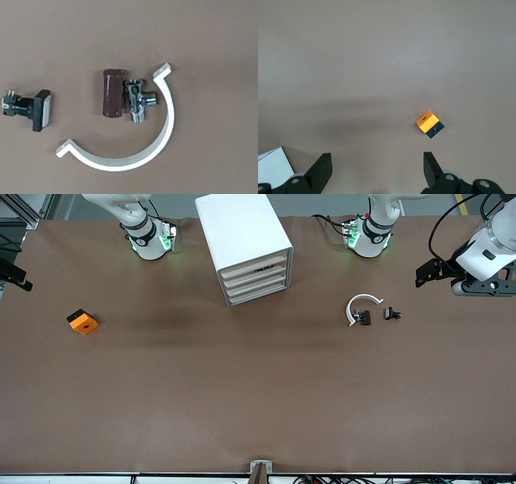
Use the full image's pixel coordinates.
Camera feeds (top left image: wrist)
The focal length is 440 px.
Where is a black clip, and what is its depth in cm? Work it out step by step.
Pixel: (29, 108)
Endpoints: (2, 110), (50, 110)
Size in pixels = 50 - 2 = 48 px
Actual size ≈ 6.5 cm
Distance from the camera = focal length · actual size / size in pixels = 440 · 6.5 / 48 = 59.6 cm
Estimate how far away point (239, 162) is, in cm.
63.7
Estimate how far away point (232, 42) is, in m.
0.589
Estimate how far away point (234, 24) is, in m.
0.583
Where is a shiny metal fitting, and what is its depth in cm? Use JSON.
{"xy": [137, 100], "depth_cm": 59.1}
